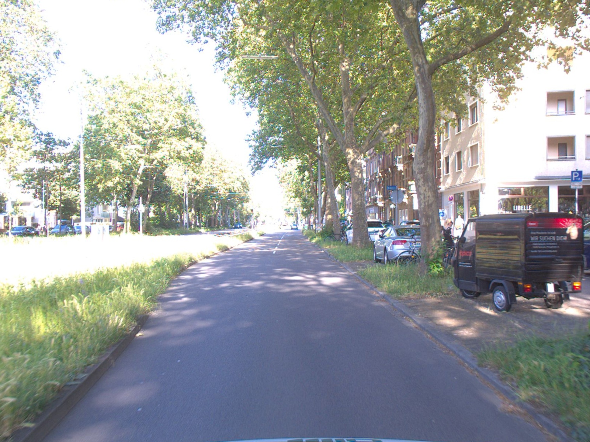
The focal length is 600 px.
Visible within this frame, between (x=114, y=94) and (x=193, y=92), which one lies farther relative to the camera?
(x=193, y=92)

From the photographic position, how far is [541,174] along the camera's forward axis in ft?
131

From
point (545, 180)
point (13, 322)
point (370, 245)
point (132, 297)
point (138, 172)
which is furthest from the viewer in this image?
point (138, 172)

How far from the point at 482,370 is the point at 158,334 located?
4.21 m

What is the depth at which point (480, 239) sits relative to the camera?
1034cm

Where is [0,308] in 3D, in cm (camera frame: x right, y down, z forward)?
(-417, 118, 850)

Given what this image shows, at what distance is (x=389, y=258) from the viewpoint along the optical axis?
64.3ft

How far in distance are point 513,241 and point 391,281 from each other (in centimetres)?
385

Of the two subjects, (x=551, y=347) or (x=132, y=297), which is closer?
(x=551, y=347)

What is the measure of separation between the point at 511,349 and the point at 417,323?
286 cm

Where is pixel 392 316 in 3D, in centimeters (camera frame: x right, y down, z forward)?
(160, 149, 974)

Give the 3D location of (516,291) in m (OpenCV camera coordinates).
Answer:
(3.57, 1.09, 9.54)

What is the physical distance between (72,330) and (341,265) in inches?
617

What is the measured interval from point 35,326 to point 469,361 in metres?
5.02

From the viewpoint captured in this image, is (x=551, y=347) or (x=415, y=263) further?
(x=415, y=263)

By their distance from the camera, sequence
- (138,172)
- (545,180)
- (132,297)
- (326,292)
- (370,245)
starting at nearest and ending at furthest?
(132,297) → (326,292) → (370,245) → (545,180) → (138,172)

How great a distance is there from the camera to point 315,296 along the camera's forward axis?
12.4m

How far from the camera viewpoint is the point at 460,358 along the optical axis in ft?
21.9

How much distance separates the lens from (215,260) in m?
24.0

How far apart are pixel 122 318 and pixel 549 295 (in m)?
6.94

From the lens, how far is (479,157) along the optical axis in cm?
4228

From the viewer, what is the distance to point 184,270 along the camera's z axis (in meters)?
18.9

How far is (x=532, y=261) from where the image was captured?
9.24 m
